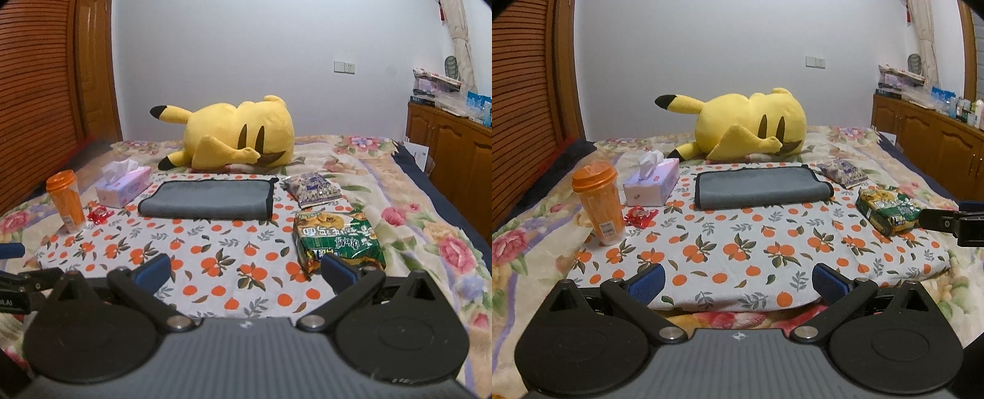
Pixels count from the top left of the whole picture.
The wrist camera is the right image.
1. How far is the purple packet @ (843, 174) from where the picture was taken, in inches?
21.4 in
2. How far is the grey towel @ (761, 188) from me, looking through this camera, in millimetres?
490 mm
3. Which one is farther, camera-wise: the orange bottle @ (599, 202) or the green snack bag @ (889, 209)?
The green snack bag
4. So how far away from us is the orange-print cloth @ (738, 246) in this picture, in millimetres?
360 mm
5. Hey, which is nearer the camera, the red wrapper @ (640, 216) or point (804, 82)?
The red wrapper @ (640, 216)
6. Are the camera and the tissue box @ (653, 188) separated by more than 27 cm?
Yep
